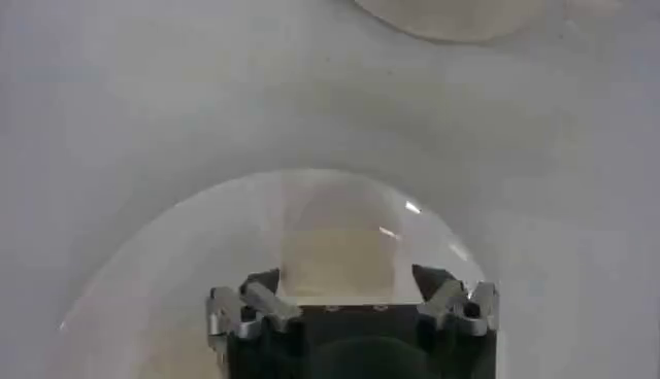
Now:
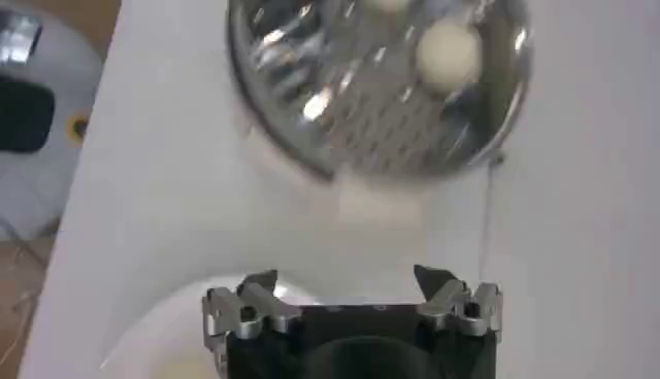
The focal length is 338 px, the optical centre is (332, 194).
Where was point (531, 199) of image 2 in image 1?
out of view
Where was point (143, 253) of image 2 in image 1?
[128, 139]
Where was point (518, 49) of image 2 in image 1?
out of view
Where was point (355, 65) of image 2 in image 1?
out of view
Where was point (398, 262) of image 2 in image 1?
[553, 158]
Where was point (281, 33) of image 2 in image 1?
out of view
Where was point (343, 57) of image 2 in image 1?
out of view
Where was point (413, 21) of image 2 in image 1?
out of view
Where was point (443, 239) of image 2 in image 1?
[619, 123]
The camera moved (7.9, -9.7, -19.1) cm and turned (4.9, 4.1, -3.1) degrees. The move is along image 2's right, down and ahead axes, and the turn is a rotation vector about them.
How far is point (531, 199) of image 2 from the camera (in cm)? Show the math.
In image 1: out of view, so can't triangulate
Depth by eye ≈ 59.9 cm
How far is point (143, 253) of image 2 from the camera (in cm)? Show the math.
In image 1: (128, 139)
Lens distortion: small
Corrected for the turn = (128, 139) rotated by (-4.9, -4.1, 3.1) degrees = (99, 154)
Parallax in y = 154 - 253 = -99 px
Pixels from centre = 154 - 194 = -40 px
Depth = (focal length · move down - pixels from centre · move ahead) / parallax = (338 · (-9.7) - (-40) · (-19.1)) / (-99) = (-3278.6 - 764) / (-99) = -4042.6 / (-99) = 40.8 cm
